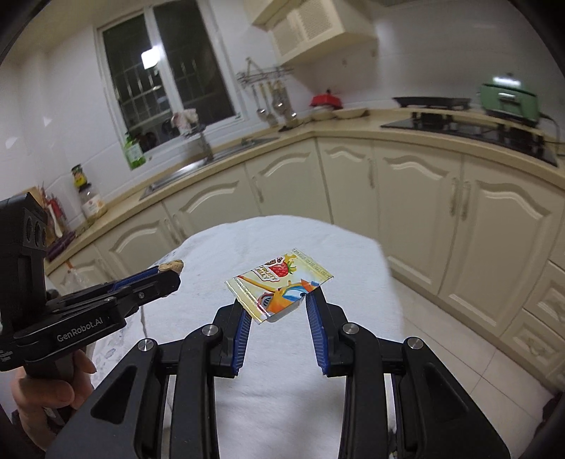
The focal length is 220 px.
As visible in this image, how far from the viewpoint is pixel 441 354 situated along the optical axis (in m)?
0.615

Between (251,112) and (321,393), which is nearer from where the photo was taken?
(321,393)

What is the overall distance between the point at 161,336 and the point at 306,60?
5.963ft

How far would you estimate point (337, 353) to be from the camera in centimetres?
6.9

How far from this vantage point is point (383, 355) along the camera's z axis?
6.6 cm

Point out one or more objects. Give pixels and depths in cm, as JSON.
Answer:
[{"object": "fruit jelly wrapper", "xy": [279, 282], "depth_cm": 10.9}]

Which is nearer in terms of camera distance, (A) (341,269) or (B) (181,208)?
(A) (341,269)

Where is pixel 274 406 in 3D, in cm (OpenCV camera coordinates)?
(-0.2, 17.4, 16.7)

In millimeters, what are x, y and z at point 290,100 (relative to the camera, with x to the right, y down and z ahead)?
(108, -1023, 1471)

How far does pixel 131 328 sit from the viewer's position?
30.9 cm

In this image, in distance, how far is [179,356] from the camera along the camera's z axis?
2.47 inches

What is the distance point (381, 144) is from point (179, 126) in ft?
3.564

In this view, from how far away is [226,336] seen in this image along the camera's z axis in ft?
0.255

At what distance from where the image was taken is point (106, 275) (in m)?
0.855

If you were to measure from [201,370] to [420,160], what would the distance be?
81.9 centimetres

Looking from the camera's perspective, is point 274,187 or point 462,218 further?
point 274,187

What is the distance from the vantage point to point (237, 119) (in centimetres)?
142.0

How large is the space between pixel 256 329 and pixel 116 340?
0.285 m
